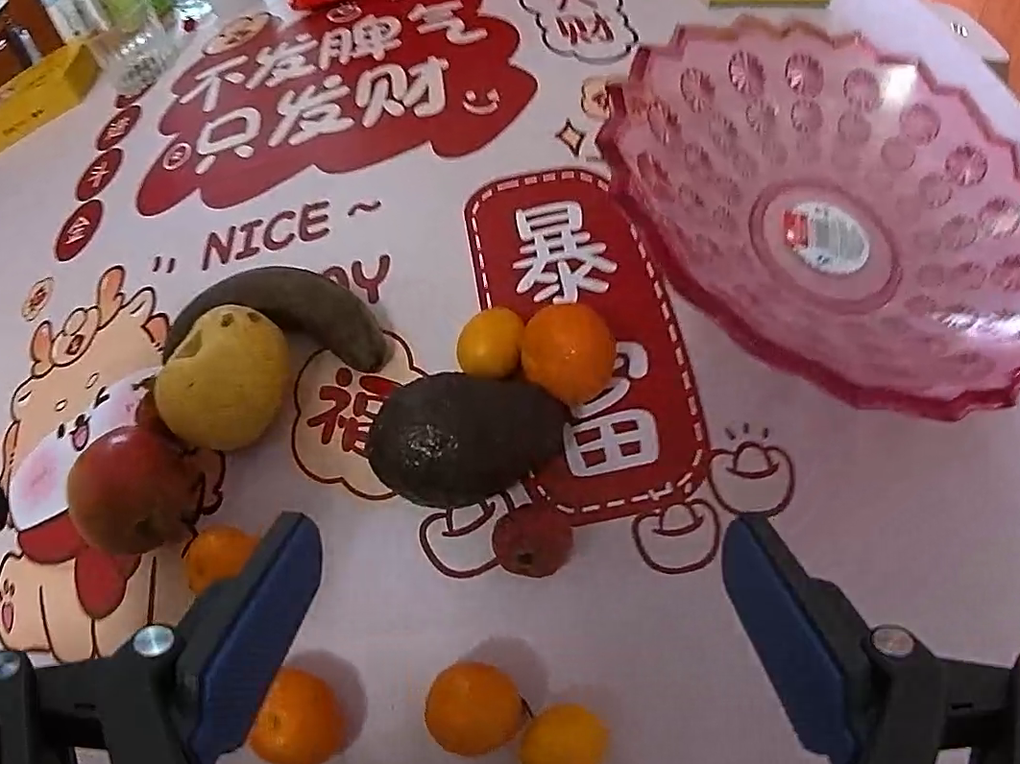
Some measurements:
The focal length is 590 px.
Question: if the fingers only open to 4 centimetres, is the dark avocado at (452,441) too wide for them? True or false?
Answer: true

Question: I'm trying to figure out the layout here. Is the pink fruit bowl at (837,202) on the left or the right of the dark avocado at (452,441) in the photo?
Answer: right

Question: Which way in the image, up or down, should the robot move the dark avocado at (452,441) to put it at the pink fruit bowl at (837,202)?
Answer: up

